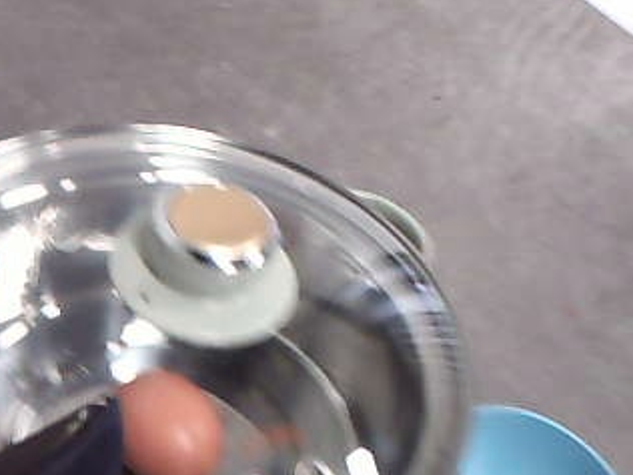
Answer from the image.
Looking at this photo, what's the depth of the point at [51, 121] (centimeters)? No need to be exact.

About 66 centimeters.

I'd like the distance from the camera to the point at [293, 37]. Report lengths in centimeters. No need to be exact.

About 84 centimeters.

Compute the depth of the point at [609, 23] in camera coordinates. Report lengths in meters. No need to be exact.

About 1.06 meters.

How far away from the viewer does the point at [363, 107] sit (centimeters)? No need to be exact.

About 79 centimeters.

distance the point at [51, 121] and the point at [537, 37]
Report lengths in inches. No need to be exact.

About 22 inches.

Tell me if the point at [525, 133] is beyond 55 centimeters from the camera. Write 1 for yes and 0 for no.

1

